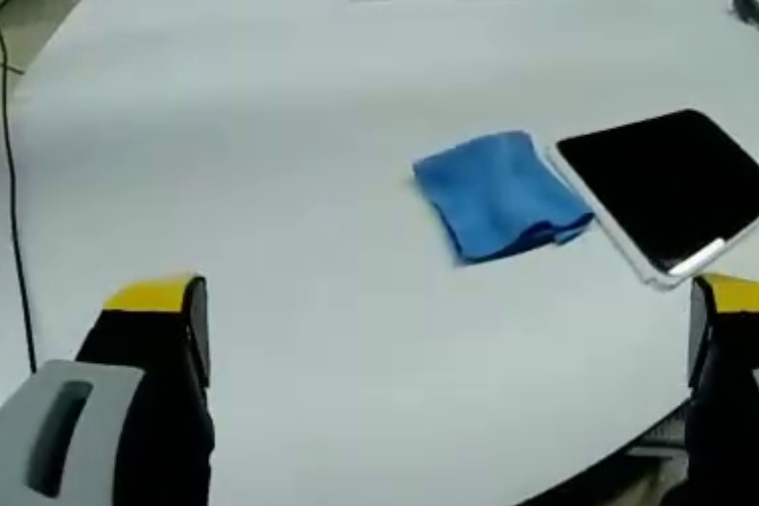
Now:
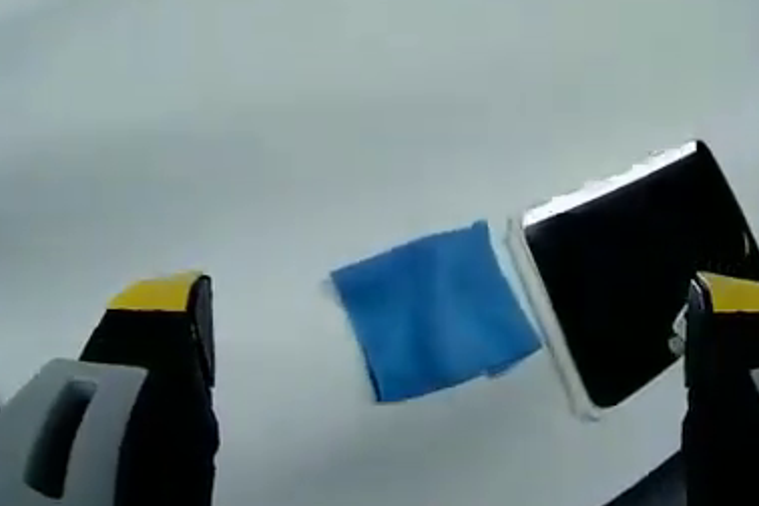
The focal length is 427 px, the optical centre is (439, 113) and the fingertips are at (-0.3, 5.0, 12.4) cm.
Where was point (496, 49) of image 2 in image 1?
[519, 61]
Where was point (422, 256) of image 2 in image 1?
[482, 147]
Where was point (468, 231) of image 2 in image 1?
[515, 134]
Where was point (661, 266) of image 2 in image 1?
[687, 177]
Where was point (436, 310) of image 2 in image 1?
[501, 186]
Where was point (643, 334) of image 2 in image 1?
[685, 219]
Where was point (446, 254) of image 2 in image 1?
[503, 153]
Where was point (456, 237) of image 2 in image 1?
[507, 137]
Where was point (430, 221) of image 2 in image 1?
[486, 138]
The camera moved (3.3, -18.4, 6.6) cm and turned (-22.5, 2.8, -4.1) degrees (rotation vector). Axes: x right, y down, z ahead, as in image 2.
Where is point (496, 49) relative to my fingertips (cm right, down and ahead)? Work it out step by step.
Match in image 1: (519, 61)
Lens distortion: small
Without the rotation = (519, 61) rotated by (22.5, -2.8, 4.1) degrees = (517, -120)
Parallax in y = -120 - 49 = -169 px
Pixels from centre = -120 - 113 = -233 px
Depth = (focal length * move down - pixels from centre * move ahead) / parallax = (427 * (-18.4) - (-233) * 6.6) / (-169) = (-7856.8 - (-1537.8)) / (-169) = -6319 / (-169) = 37.4 cm
Right of the camera = (x - centre x) * depth / focal length = (496 - 439) * 37.4 / 427 = 5.0 cm
Down from the camera = (y - centre y) * depth / focal length = (49 - 113) * 37.4 / 427 = -5.6 cm
From the fingertips = (right, down, depth) - fingertips = (5.0, -5.6, 37.4) - (-0.3, 5.0, 12.4) = (5.3, -10.6, 25.0) cm
Is that point where the fingertips would close? no
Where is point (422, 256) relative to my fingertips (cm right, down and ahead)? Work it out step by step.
Match in image 1: (482, 147)
Lens distortion: small
Without the rotation = (482, 147) rotated by (22.5, -2.8, 4.1) degrees = (466, -23)
Parallax in y = -23 - 256 = -279 px
Pixels from centre = -23 - 113 = -136 px
Depth = (focal length * move down - pixels from centre * move ahead) / parallax = (427 * (-18.4) - (-136) * 6.6) / (-279) = (-7856.8 - (-897.6)) / (-279) = -6959.2 / (-279) = 24.9 cm
Right of the camera ≈ -1.0 cm
Down from the camera ≈ 8.6 cm
From the fingertips = (right, down, depth) - fingertips = (-1.0, 8.6, 24.9) - (-0.3, 5.0, 12.4) = (-0.7, 3.6, 12.5) cm
Is that point where the fingertips would close? no
